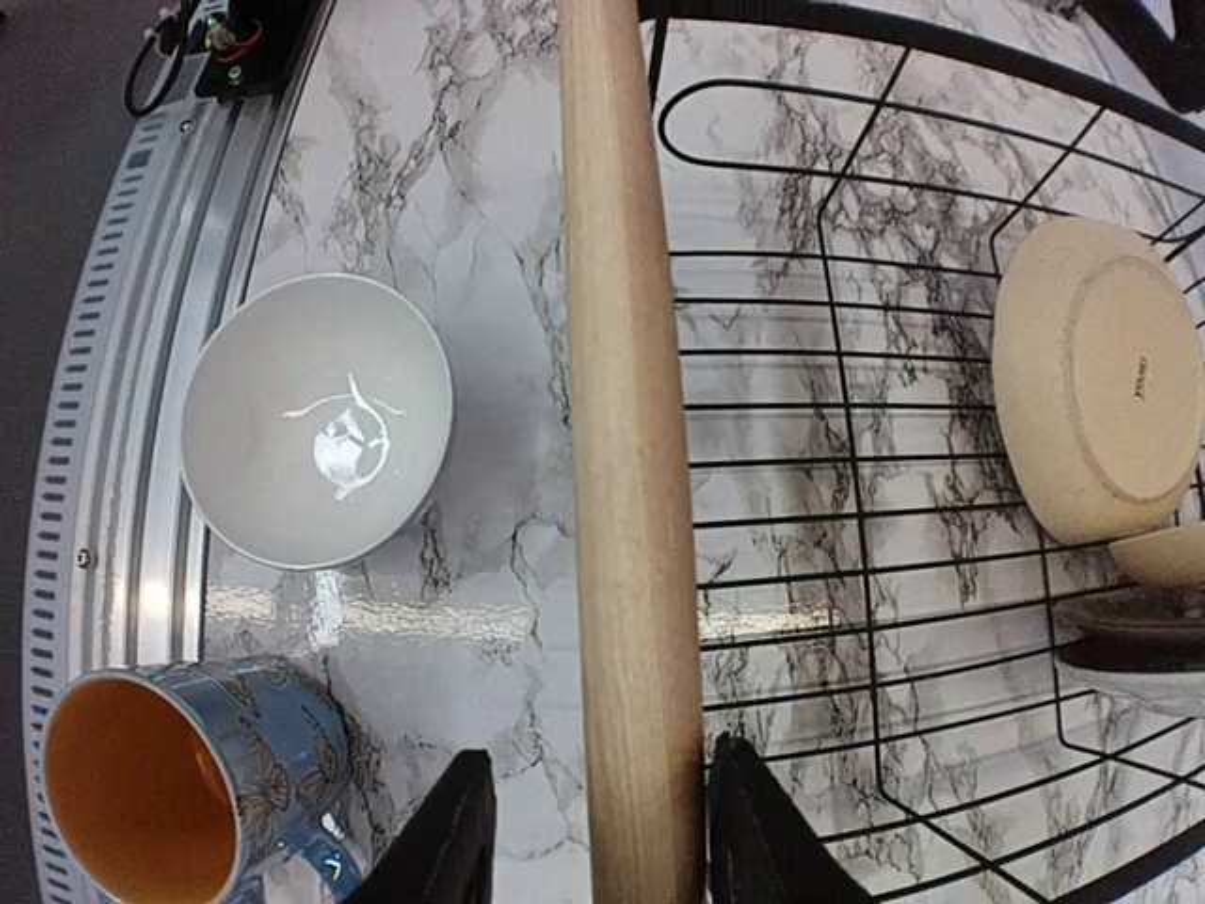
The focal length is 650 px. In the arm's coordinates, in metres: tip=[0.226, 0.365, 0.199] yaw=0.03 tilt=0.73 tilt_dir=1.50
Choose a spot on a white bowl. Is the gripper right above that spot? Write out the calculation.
White bowl: pixel (321, 390)
Spot straight below the gripper: (602, 771)
Offset right in the image ≈ -0.110 m
Offset up in the image ≈ 0.125 m
Image right, in the arm's axes = (cos(yaw), sin(yaw)) = (cos(0.03), sin(0.03)) = (1.000, 0.030)
Image up, in the arm's axes = (-sin(yaw), cos(yaw)) = (-0.030, 1.000)
Move = offset right × image right + offset up × image up = -0.110 × (1.000, 0.030) + 0.125 × (-0.030, 1.000) = (-0.114, 0.122) m
New position = tip + move = (0.226, 0.365) + (-0.114, 0.122) = (0.112, 0.487) m
Distance to move = √((-0.114)² + 0.122²) = 0.167 m
Lined up (within 0.02 m)? 0.167 ≥ 0.02, so no
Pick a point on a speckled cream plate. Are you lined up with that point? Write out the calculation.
Speckled cream plate: pixel (1098, 375)
Spot straight below the gripper: (602, 771)
Offset right in the image ≈ 0.277 m
Offset up in the image ≈ 0.129 m
Image right, in the arm's axes = (cos(yaw), sin(yaw)) = (cos(0.03), sin(0.03)) = (1.000, 0.030)
Image up, in the arm's axes = (-sin(yaw), cos(yaw)) = (-0.030, 1.000)
Move = offset right × image right + offset up × image up = 0.277 × (1.000, 0.030) + 0.129 × (-0.030, 1.000) = (0.273, 0.137) m
New position = tip + move = (0.226, 0.365) + (0.273, 0.137) = (0.499, 0.502) m
Distance to move = √(0.273² + 0.137²) = 0.305 m
Lined up (within 0.02 m)? 0.305 ≥ 0.02, so no
